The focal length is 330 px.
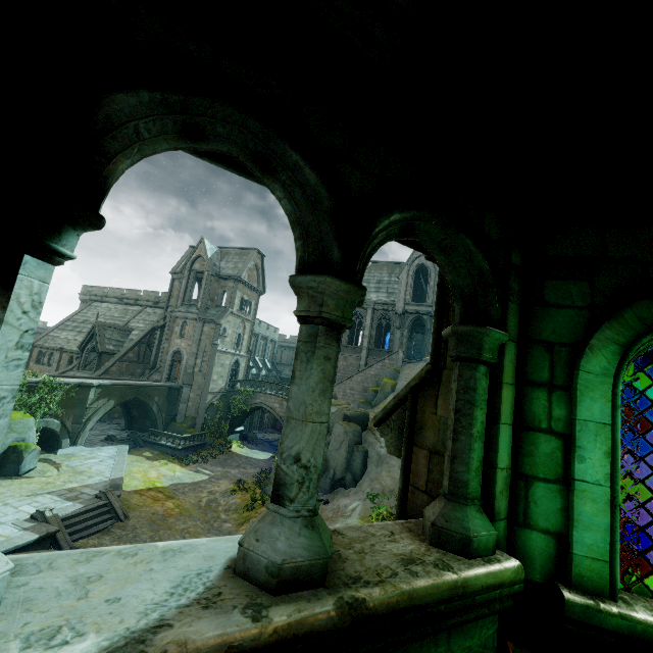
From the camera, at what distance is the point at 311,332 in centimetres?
179

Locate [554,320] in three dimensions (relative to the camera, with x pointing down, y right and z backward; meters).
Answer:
(-0.04, 1.79, -2.57)

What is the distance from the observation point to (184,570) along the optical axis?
154 cm

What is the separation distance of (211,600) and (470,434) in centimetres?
182

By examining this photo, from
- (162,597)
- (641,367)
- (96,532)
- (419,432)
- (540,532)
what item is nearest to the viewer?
(162,597)

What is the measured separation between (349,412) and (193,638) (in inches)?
840

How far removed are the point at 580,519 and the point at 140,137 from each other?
11.4 feet

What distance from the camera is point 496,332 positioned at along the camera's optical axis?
7.79 feet

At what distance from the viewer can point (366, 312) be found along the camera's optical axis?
38000 millimetres

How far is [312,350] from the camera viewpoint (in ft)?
5.78

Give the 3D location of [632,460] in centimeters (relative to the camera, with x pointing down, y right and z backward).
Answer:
(368, 839, -896)

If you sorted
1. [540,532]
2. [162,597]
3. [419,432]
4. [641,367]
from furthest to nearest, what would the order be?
[641,367] > [419,432] > [540,532] > [162,597]

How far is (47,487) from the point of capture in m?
17.4

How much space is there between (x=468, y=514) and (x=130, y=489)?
24581 mm

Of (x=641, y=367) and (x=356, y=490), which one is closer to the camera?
(x=641, y=367)

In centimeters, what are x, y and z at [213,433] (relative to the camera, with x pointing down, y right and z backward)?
(1139, -1204, -3488)

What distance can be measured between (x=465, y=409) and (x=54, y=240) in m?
2.52

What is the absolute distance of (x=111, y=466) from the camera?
2183 cm

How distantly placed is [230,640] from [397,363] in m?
33.1

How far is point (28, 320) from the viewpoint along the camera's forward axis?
4.08 ft

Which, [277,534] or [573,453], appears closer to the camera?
[277,534]

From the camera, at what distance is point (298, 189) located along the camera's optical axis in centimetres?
179

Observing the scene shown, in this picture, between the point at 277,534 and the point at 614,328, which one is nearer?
the point at 277,534
